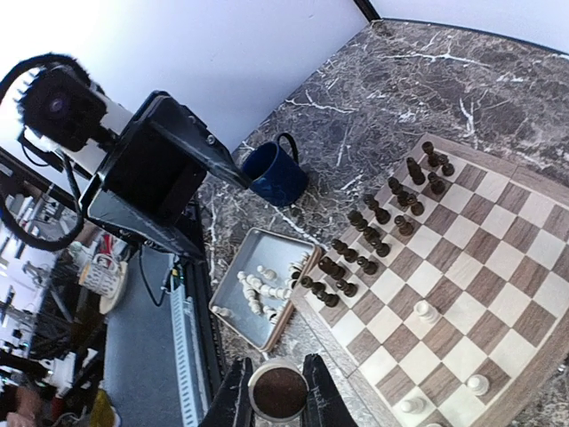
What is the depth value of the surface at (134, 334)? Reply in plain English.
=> The surface at (134, 334) has a depth from the camera of 67.3 centimeters.
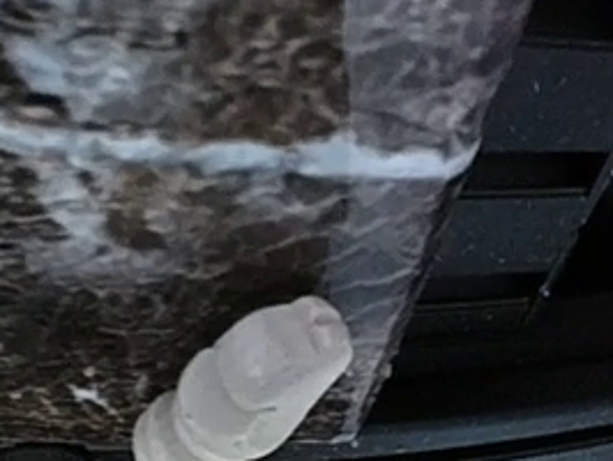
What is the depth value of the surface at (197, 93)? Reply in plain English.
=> The surface at (197, 93) has a depth from the camera of 7.8 centimeters.
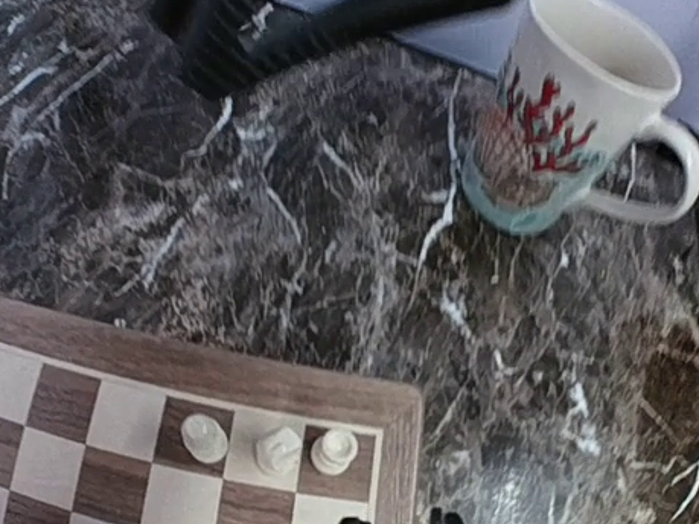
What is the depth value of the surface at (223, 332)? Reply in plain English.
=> The surface at (223, 332) has a depth from the camera of 26.2 centimeters.
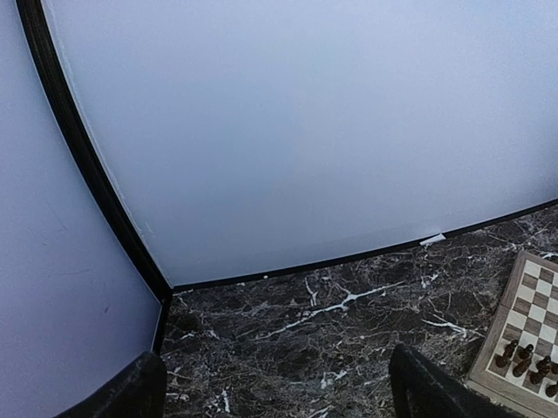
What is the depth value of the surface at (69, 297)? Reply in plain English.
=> The surface at (69, 297) has a depth from the camera of 36.5 centimeters.
